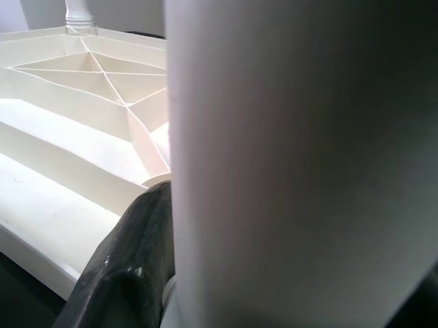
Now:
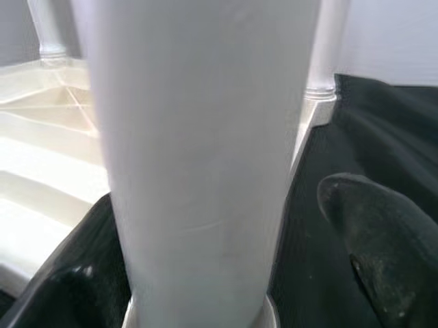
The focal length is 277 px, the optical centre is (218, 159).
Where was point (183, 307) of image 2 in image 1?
out of view
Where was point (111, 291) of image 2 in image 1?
on the gripper
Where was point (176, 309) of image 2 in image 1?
out of view
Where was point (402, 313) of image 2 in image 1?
out of view
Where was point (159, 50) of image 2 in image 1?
out of view
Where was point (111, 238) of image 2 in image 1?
on the gripper
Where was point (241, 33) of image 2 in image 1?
out of view
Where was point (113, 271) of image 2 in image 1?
on the gripper
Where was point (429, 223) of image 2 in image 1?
out of view
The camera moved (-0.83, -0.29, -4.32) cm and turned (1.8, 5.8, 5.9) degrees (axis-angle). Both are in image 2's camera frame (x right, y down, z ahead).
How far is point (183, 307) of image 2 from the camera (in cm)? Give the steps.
In image 1: out of view, so can't triangulate
Depth ≈ 6.3 cm
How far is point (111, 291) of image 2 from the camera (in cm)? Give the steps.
In image 1: it moves with the camera, so can't triangulate
Depth ≈ 6.0 cm
